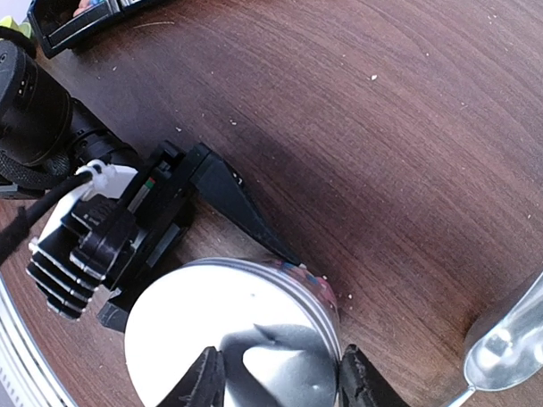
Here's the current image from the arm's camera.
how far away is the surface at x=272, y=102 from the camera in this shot It's roughly 8.7 in from the lens.
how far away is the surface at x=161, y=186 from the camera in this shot It's roughly 6.1 in from the lens.
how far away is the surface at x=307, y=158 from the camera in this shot It's roughly 8.2 in from the lens.
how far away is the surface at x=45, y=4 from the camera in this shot It's roughly 9.5 in from the lens.
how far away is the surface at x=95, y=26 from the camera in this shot It's roughly 9.8 in from the lens.
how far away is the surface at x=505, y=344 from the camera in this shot It's roughly 5.6 in from the lens.
